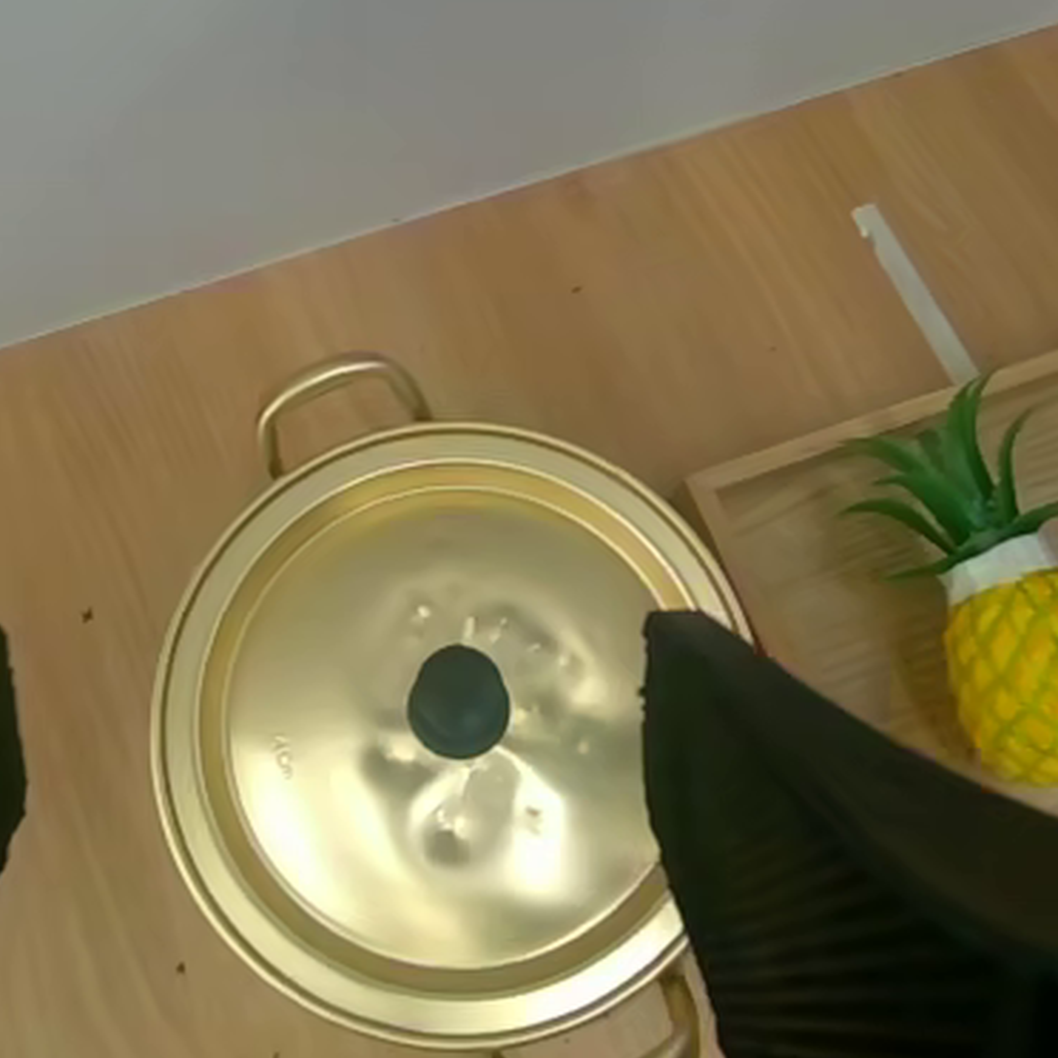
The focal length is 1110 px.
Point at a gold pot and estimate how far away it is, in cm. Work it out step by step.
Location: (399, 715)
Edge pixels: (348, 1021), (606, 464)
Span in pixels = √((606 − 348)² + (1021 − 464)²) = 614 px
Physical span ≈ 16.9 cm
Depth = focal length × physical span ÷ span in pixels = 1110 × 16.9 ÷ 614 = 30.6 cm
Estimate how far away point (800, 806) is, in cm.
7.8
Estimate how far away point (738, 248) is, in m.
0.459
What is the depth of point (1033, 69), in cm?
49.5
